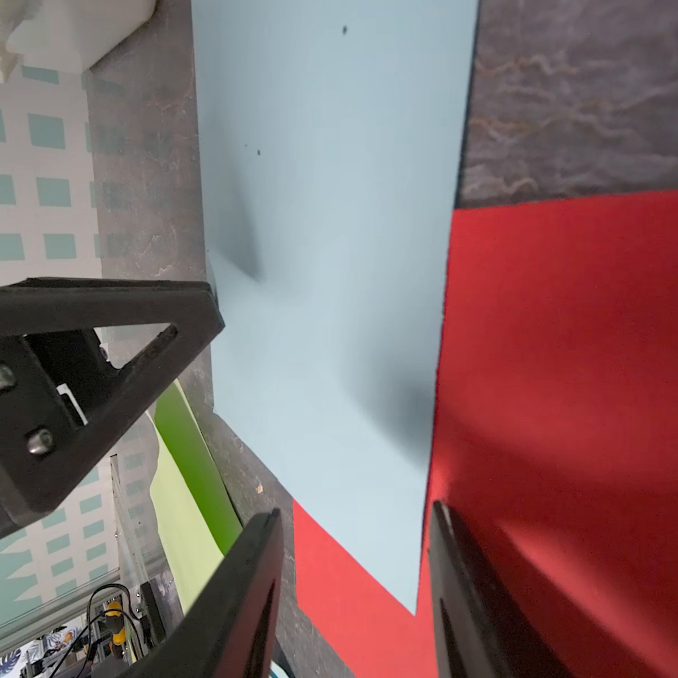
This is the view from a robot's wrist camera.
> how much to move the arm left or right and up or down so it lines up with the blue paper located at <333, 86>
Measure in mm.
left 6 mm, up 97 mm
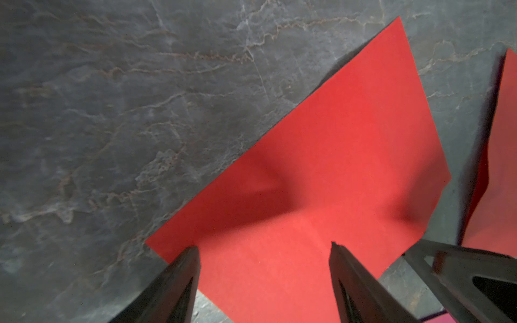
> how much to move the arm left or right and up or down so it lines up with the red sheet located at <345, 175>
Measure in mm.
right 59 mm, up 20 mm
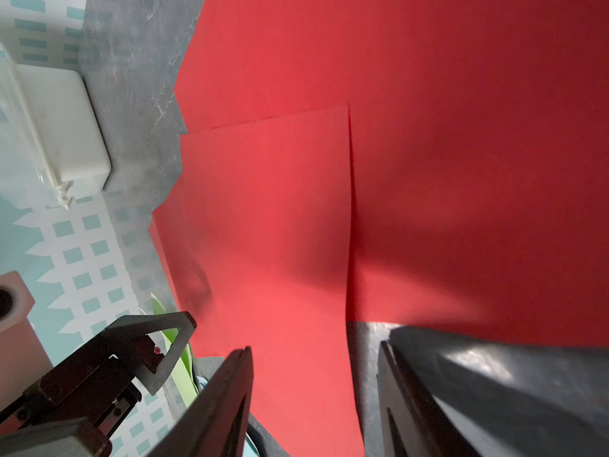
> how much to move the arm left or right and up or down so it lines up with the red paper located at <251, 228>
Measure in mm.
left 35 mm, up 21 mm
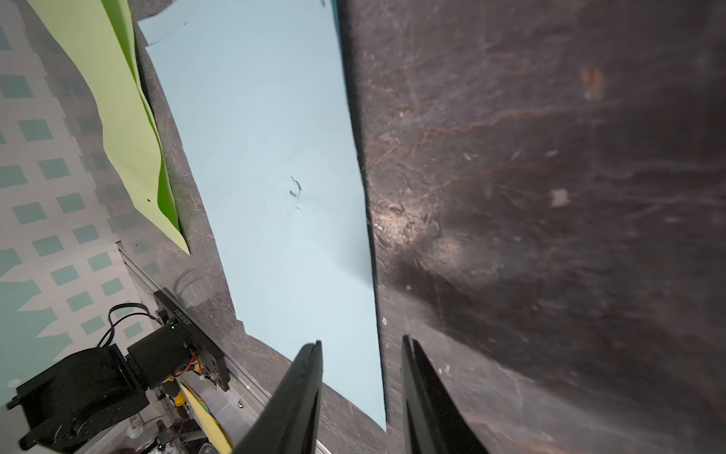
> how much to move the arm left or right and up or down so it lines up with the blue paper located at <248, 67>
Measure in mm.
left 50 mm, up 94 mm
